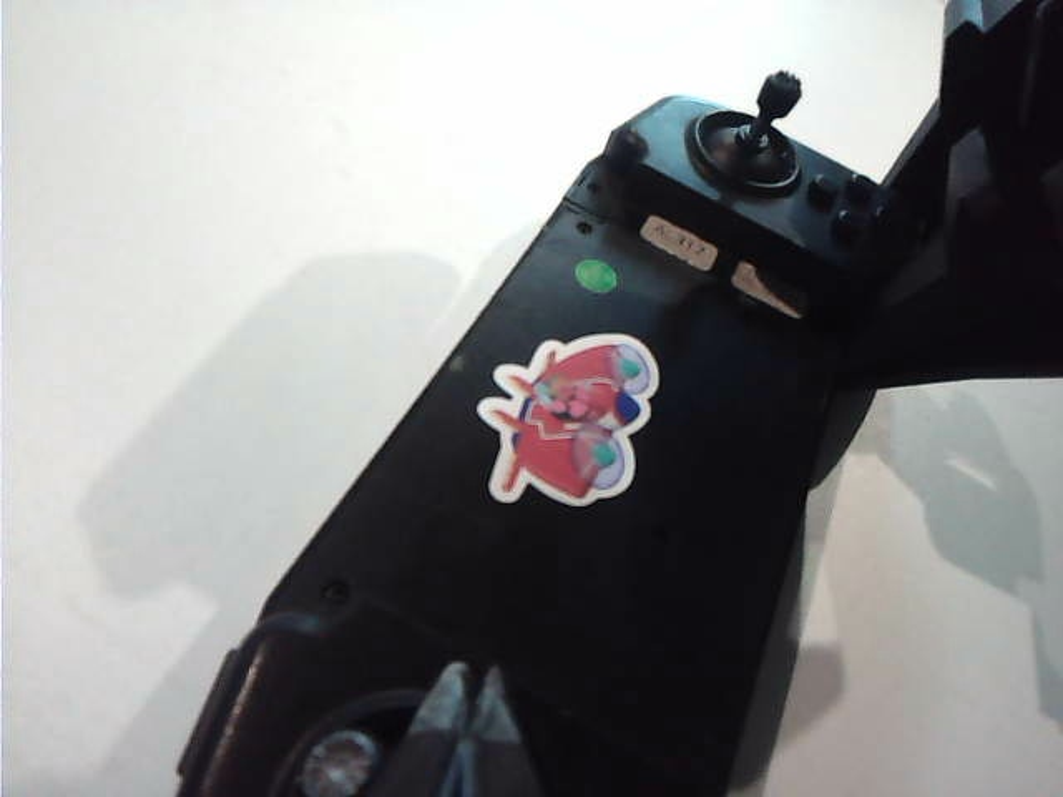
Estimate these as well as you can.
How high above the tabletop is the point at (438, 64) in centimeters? 0.0 centimeters
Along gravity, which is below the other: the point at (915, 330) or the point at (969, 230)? the point at (915, 330)
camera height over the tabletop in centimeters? 15.4 centimeters
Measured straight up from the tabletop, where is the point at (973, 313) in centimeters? 6.5 centimeters
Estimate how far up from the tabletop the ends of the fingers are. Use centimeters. 5.5 centimeters
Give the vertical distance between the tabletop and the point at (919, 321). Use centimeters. 5.4 centimeters
